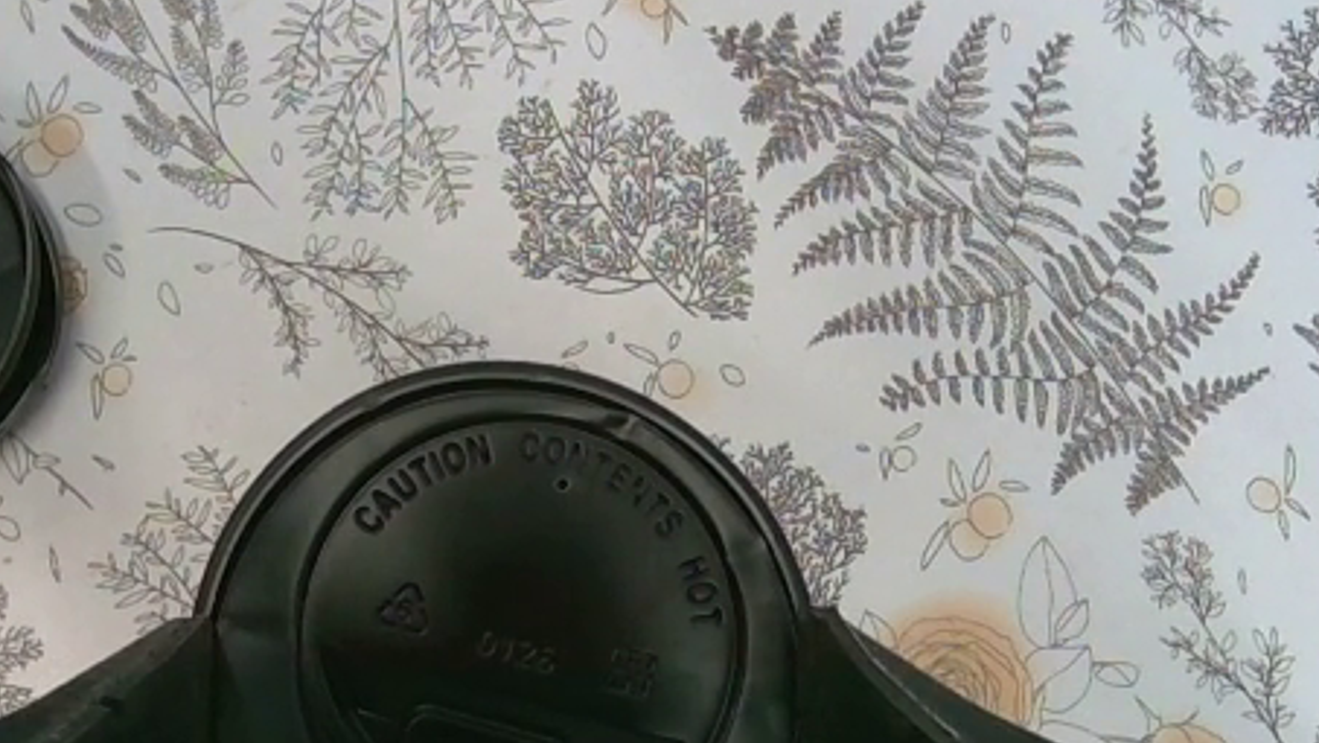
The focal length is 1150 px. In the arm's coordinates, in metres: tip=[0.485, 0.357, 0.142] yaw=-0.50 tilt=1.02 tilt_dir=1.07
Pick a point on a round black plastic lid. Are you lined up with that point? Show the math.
Round black plastic lid: pixel (502, 601)
Where the gripper would land if lowered straight down: (508, 646)
Gap right in the picture ~ -0.001 m
Gap up in the picture ~ 0.005 m
Picture right, in the arm's axes = (cos(yaw), sin(yaw)) = (cos(-0.50), sin(-0.50)) = (0.878, -0.479)
Picture up, in the arm's axes = (-sin(yaw), cos(yaw)) = (0.479, 0.878)
Move = gap right * picture right + gap up * picture up = -0.001 * (0.878, -0.479) + 0.005 * (0.479, 0.878) = (0.002, 0.005) m
Goal = tip + move = (0.485, 0.357) + (0.002, 0.005) = (0.487, 0.362) m
Distance to move = sqrt(0.002**2 + 0.005**2) = 0.005 m
Lined up (within 0.02 m)? 0.005 < 0.02, so yes
